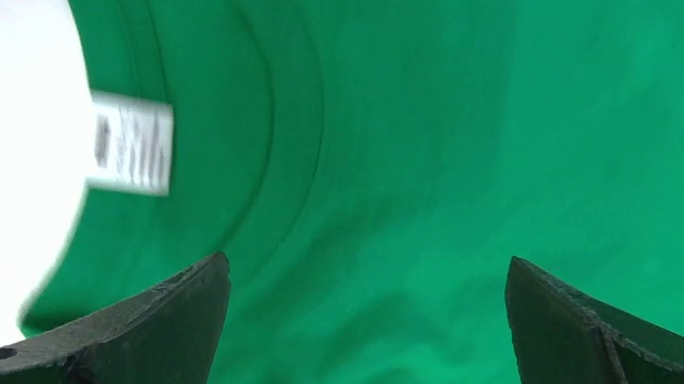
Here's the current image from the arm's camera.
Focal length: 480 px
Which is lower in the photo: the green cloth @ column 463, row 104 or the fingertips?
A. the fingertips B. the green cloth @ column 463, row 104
A

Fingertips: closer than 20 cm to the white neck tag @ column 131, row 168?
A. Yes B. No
A

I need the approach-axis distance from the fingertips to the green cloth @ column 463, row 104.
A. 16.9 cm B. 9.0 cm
B

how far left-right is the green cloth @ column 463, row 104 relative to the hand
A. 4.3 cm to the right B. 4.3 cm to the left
A

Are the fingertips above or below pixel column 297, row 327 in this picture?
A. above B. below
A

